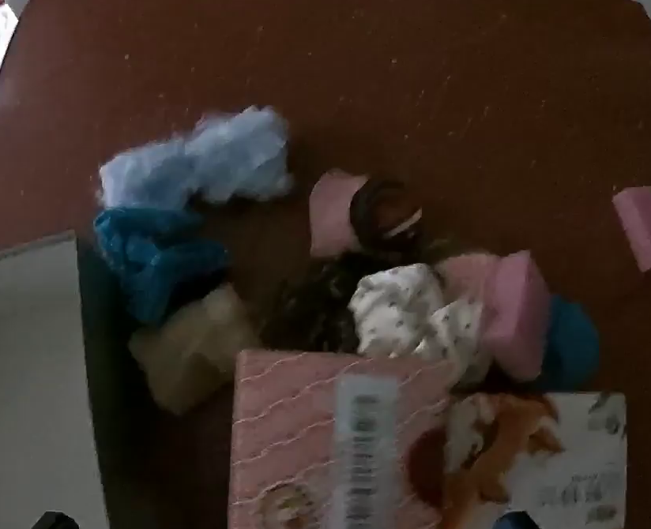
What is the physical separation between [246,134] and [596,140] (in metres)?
0.270

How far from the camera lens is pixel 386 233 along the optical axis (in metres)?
0.305

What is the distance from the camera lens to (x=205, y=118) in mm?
323

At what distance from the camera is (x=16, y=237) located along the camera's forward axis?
0.969 feet

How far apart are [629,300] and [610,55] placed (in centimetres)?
23.6

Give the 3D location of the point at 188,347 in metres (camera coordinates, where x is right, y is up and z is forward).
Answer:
(-0.076, -0.045, 0.262)

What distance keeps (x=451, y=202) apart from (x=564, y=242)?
8.6 cm

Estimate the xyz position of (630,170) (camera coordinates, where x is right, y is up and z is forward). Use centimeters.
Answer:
(24.5, 9.1, 33.8)

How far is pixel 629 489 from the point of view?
10.76 inches

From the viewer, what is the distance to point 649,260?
12.49 inches

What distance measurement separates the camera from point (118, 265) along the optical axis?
10.46 inches

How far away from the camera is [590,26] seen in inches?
14.91

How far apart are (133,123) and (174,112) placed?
3.0 cm

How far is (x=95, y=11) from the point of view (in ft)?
1.146

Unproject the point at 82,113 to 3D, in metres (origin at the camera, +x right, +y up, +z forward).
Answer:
(-0.174, 0.122, 0.321)

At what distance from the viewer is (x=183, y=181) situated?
0.900ft

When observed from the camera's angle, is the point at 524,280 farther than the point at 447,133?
No

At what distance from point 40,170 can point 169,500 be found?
0.249 metres

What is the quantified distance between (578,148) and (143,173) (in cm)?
30.8
